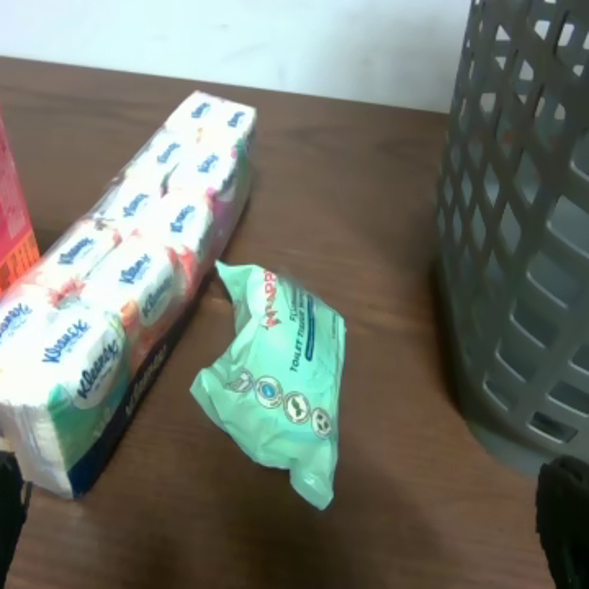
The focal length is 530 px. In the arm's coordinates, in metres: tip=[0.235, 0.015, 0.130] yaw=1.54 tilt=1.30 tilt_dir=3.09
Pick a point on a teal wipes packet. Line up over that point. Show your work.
Teal wipes packet: at (264, 391)
Spot straight below the gripper: below the image
Gap right in the image ≈ 0.002 m
Gap up in the image ≈ 0.094 m
Image right, in the arm's axes = (cos(yaw), sin(yaw)) = (cos(1.54), sin(1.54)) = (0.031, 1.000)
Image up, in the arm's axes = (-sin(yaw), cos(yaw)) = (-1.000, 0.031)
Move = gap right * image right + gap up * image up = 0.002 * (0.031, 1.000) + 0.094 * (-1.000, 0.031) = (-0.094, 0.005) m
Goal = tip + move = (0.235, 0.015) + (-0.094, 0.005) = (0.141, 0.020) m
Distance to move = sqrt((-0.094)^2 + 0.005^2) = 0.094 m
Already lined up (within 0.02 m)? 0.094 >= 0.02, so no
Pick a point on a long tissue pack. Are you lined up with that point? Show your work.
Long tissue pack: at (49, 367)
Spot straight below the gripper: below the image
Gap right in the image ≈ -0.081 m
Gap up in the image ≈ 0.082 m
Image right, in the arm's axes = (cos(yaw), sin(yaw)) = (cos(1.54), sin(1.54)) = (0.031, 1.000)
Image up, in the arm's axes = (-sin(yaw), cos(yaw)) = (-1.000, 0.031)
Move = gap right * image right + gap up * image up = -0.081 * (0.031, 1.000) + 0.082 * (-1.000, 0.031) = (-0.085, -0.078) m
Goal = tip + move = (0.235, 0.015) + (-0.085, -0.078) = (0.150, -0.063) m
Distance to move = sqrt((-0.085)^2 + (-0.078)^2) = 0.115 m
Lined up (within 0.02 m)? 0.115 >= 0.02, so no
